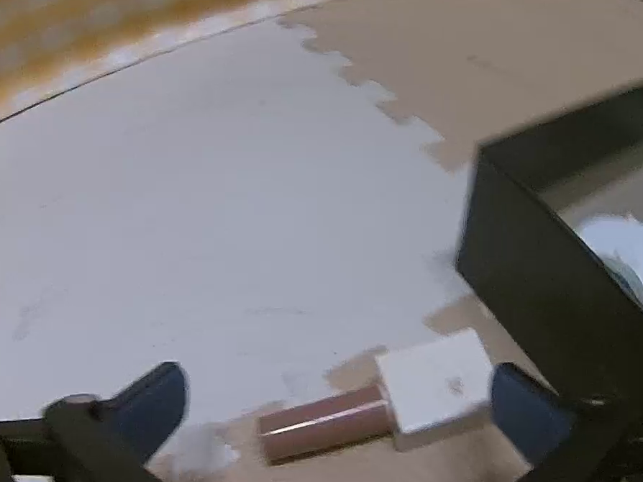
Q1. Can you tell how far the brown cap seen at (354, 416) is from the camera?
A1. The range from the camera to the brown cap seen at (354, 416) is 17.3 cm.

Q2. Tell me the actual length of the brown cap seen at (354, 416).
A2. In real life, the brown cap seen at (354, 416) is about 4.4 cm long.

